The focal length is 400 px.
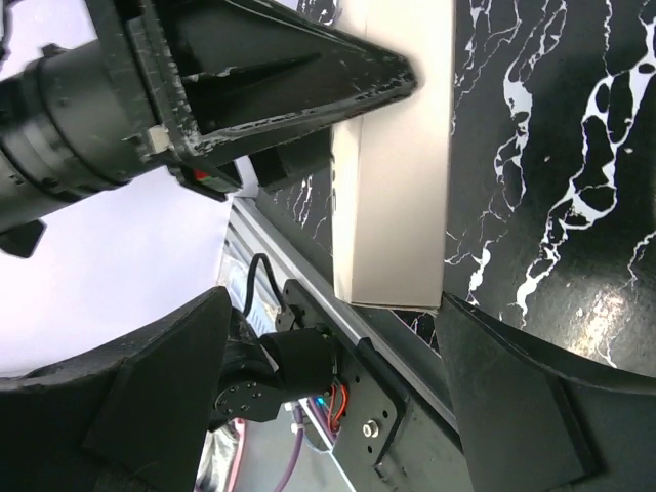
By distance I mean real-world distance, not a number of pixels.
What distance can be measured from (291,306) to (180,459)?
1.080ft

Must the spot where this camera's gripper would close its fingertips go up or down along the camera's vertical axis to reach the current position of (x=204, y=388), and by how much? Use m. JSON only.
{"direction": "down", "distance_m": 0.023}

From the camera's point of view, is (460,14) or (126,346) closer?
(126,346)

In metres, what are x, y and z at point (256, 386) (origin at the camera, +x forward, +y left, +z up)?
(0.298, 0.056, -0.102)

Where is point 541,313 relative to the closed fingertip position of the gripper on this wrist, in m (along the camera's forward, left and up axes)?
(0.076, -0.120, -0.016)

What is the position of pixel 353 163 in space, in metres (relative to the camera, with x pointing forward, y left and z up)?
(0.146, -0.008, 0.031)

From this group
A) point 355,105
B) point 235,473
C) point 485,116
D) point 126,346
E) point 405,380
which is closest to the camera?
point 126,346

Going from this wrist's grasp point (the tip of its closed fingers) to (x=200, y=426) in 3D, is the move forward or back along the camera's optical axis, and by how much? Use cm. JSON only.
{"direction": "back", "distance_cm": 3.0}

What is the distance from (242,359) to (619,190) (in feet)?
0.831

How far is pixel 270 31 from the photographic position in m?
0.139

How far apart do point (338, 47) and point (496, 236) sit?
0.161m

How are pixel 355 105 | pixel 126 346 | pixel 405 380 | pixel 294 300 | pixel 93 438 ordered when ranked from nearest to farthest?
pixel 93 438
pixel 126 346
pixel 355 105
pixel 405 380
pixel 294 300

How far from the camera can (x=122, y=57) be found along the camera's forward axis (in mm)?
131

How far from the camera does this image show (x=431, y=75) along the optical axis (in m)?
0.143

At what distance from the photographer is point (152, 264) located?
0.594 metres

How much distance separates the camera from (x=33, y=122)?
15.0cm

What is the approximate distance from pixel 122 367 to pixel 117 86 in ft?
0.326

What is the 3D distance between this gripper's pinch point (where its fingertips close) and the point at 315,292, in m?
0.265

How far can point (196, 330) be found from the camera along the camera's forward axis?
115 mm

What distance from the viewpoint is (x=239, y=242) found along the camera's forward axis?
581 millimetres

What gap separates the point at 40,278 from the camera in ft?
1.727

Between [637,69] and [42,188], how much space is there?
0.273 m

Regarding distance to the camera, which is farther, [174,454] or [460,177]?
[460,177]

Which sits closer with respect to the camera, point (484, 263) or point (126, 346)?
point (126, 346)

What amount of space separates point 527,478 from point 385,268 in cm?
7.8

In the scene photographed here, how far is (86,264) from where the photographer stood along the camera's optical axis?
0.547 metres

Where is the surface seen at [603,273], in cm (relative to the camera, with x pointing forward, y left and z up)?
(20.0, -13.7, -1.1)
